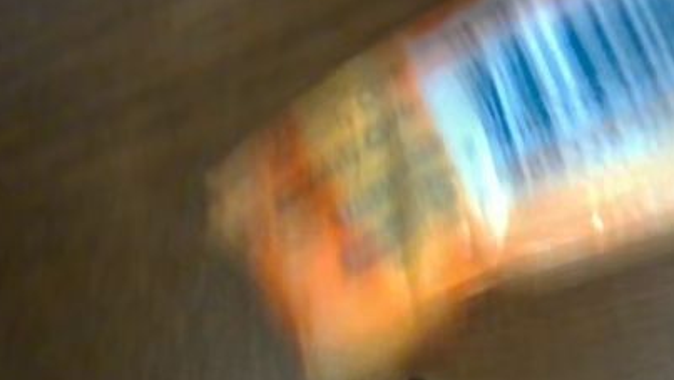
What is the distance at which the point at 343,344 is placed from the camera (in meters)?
0.108

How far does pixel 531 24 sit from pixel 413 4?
2.2 cm

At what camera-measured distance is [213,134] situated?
0.384 feet

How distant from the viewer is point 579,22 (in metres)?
0.096

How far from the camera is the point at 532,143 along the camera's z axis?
0.320 ft

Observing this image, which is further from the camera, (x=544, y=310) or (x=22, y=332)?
(x=22, y=332)

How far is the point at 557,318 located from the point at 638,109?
0.132 feet

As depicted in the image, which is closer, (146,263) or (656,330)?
(656,330)

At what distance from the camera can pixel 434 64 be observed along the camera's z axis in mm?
104

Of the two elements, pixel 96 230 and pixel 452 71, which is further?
pixel 96 230

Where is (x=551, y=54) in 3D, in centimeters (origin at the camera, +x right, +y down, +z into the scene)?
(3.9, -2.5, 9.7)

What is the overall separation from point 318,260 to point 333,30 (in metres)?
0.046

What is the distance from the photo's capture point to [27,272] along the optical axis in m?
0.131

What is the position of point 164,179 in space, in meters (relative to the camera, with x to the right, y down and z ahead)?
(-0.036, -0.002, 0.120)

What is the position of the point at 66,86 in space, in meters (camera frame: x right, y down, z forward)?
(-0.060, -0.023, 0.128)

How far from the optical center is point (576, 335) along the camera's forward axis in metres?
0.094

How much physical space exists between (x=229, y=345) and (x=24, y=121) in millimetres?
70

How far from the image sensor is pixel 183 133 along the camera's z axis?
11.9 centimetres

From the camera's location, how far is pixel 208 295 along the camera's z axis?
117 mm

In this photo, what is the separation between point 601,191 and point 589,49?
0.026 m

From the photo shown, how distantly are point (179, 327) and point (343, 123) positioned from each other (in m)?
0.056
